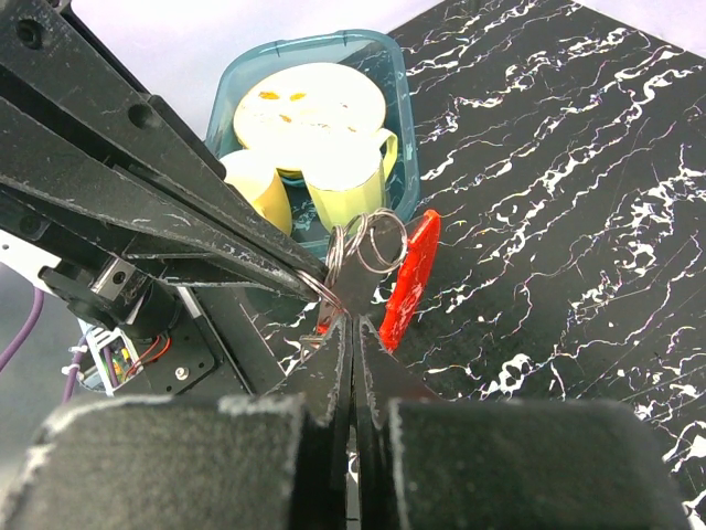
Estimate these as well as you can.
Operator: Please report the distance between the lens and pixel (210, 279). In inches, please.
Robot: Roughly 7.1 inches
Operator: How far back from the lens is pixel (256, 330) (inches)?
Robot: Roughly 19.1 inches
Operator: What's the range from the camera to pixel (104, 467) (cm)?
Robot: Roughly 3.1 centimetres
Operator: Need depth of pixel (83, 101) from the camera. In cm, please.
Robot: Roughly 12.5 centimetres
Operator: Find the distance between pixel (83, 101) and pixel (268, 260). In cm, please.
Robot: Roughly 7.2 centimetres
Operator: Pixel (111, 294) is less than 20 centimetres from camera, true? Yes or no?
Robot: No
